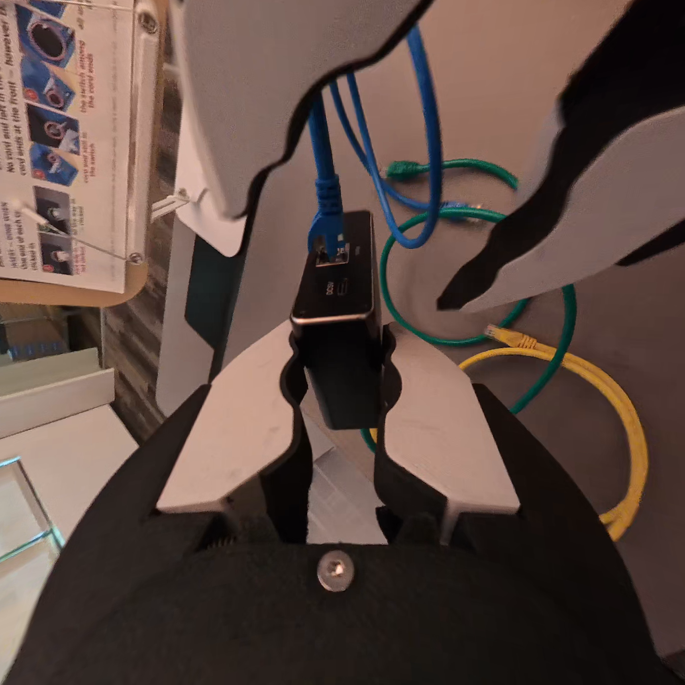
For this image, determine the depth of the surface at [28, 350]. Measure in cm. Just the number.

291.9

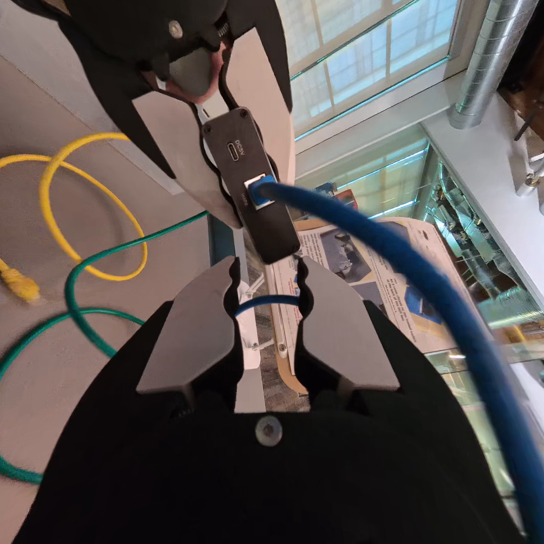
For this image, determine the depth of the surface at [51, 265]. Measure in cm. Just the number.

24.6

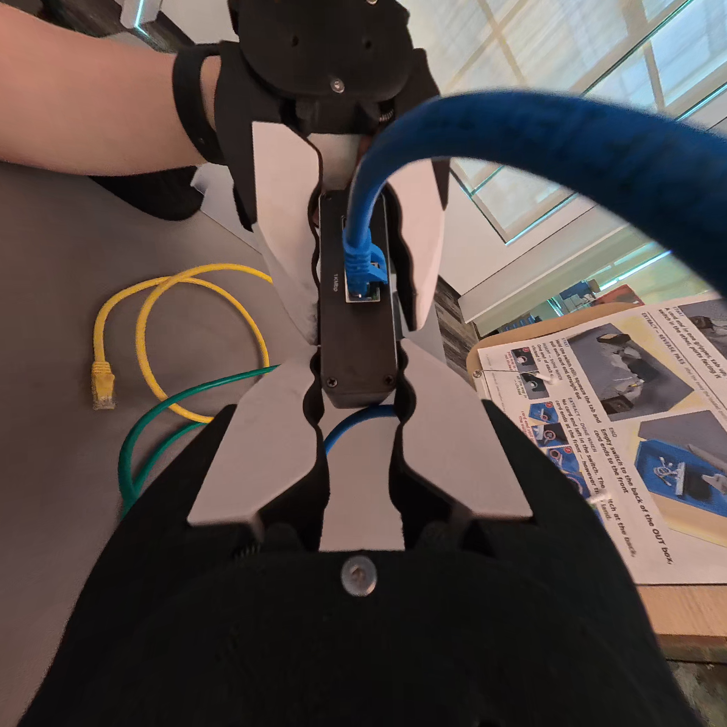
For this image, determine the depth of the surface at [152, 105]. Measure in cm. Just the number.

21.4

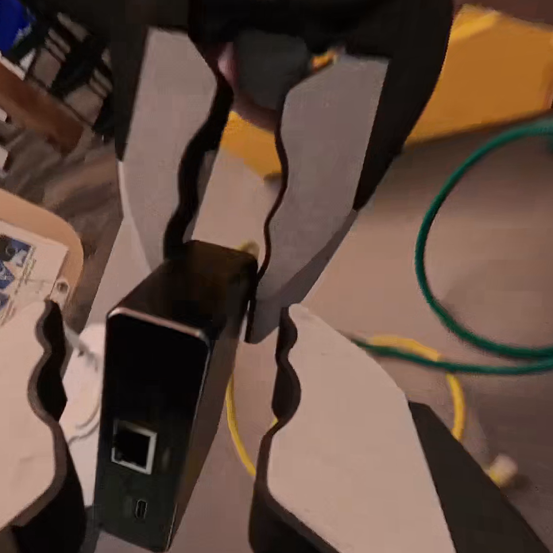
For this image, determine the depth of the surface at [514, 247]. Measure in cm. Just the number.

36.8

